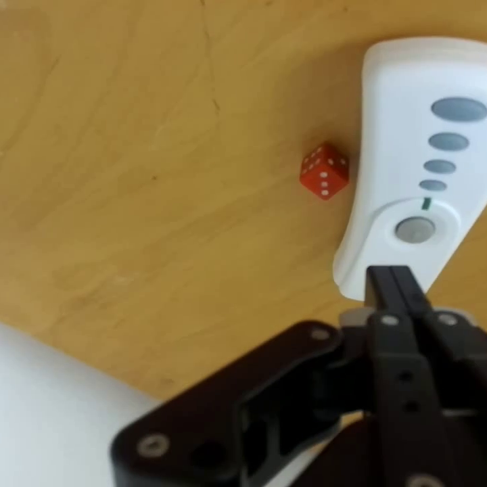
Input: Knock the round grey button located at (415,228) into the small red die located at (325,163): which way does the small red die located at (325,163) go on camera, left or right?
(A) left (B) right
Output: (A) left
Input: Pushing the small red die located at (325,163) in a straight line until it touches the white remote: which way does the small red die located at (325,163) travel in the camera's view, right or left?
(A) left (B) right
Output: (B) right
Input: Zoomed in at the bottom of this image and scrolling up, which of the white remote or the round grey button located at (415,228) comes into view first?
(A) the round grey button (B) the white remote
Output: (A) the round grey button
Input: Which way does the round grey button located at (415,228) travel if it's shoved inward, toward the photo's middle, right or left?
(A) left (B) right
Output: (A) left
